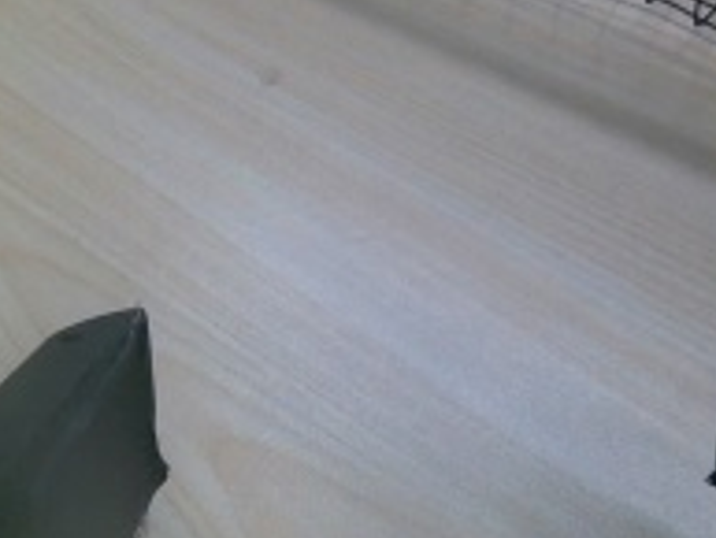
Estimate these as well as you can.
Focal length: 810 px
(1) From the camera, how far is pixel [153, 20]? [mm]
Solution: That's 238 mm.
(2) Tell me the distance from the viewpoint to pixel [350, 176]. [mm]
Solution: It's about 191 mm away.
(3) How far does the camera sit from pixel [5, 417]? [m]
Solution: About 0.07 m from the camera.
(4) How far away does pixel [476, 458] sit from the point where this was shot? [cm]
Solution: 15 cm from the camera.
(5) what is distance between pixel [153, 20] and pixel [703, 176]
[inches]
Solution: Roughly 6 in in a straight line.
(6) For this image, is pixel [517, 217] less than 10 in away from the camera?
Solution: yes
